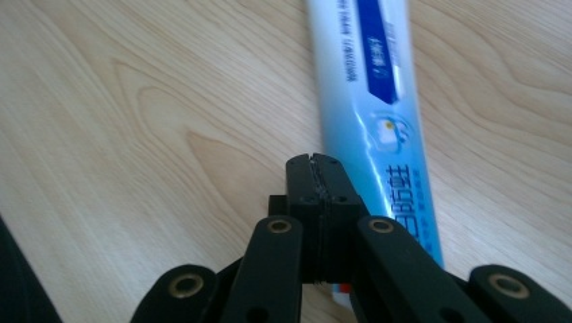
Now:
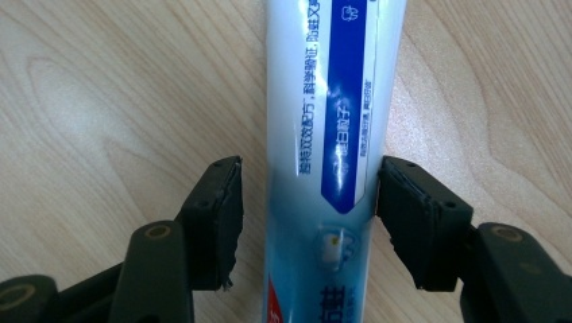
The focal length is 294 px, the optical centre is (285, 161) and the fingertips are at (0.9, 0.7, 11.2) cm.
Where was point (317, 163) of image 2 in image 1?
[361, 72]
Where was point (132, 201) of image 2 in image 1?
[209, 179]
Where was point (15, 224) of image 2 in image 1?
[107, 217]
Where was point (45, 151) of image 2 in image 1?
[141, 151]
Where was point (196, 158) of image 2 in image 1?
[261, 133]
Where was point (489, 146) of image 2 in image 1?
[514, 76]
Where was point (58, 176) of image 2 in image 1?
[149, 170]
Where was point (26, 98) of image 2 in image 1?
[133, 115]
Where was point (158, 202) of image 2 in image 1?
[230, 176]
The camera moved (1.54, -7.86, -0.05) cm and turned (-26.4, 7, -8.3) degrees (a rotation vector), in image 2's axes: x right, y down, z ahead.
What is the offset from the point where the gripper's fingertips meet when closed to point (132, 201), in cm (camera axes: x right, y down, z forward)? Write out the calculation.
Match in image 1: (209, 179)
Lens distortion: small
Without the rotation = (209, 179) rotated by (26.4, -7, 8.3) degrees = (168, 18)
Shift in y = 18 - 201 = -183 px
Pixels from centre = 18 - 161 = -143 px
Depth = (focal length * move down - pixels from centre * move ahead) / shift = (294 * (-7.86) - (-143) * (-0.05)) / (-183) = (-2310.84 - 7.15) / (-183) = -2317.99 / (-183) = 12.7 cm
Right of the camera = (x - centre x) * depth / focal length = (132 - 285) * 12.7 / 294 = -6.6 cm
Down from the camera = (y - centre y) * depth / focal length = (201 - 161) * 12.7 / 294 = 1.7 cm
From the fingertips = (right, down, depth) - fingertips = (-6.6, 1.7, 12.7) - (0.9, 0.7, 11.2) = (-7.5, 1.0, 1.5) cm
Would the fingertips close on that exact spot? no
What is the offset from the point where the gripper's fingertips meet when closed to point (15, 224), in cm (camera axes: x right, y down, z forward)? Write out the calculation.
Match in image 1: (107, 217)
Lens distortion: small
Without the rotation = (107, 217) rotated by (26.4, -7, 8.3) degrees = (48, 44)
Shift in y = 44 - 224 = -180 px
Pixels from centre = 44 - 161 = -117 px
Depth = (focal length * move down - pixels from centre * move ahead) / shift = (294 * (-7.86) - (-117) * (-0.05)) / (-180) = (-2310.84 - 5.85) / (-180) = -2316.69 / (-180) = 12.9 cm
Right of the camera: about -12.0 cm
Down from the camera: about 2.8 cm
From the fingertips = (right, down, depth) - fingertips = (-12.0, 2.8, 12.9) - (0.9, 0.7, 11.2) = (-12.9, 2.1, 1.7) cm
Would the fingertips close on that exact spot? no
